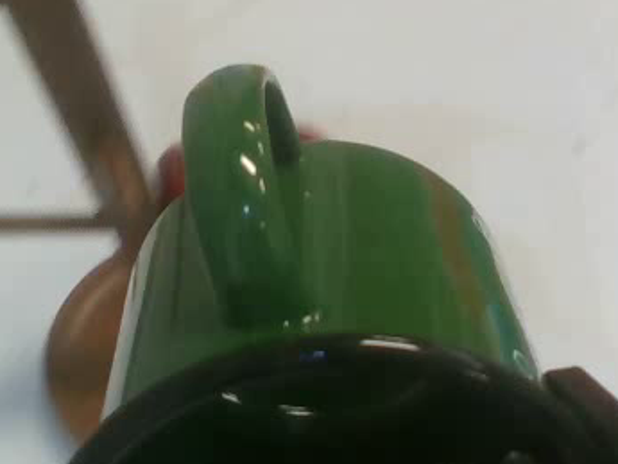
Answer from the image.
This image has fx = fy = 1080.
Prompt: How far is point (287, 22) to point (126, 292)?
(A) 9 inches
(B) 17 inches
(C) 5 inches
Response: (A)

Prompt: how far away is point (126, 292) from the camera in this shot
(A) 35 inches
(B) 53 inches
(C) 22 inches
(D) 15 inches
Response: (C)

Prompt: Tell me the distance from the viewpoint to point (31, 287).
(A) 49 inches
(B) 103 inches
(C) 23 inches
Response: (C)

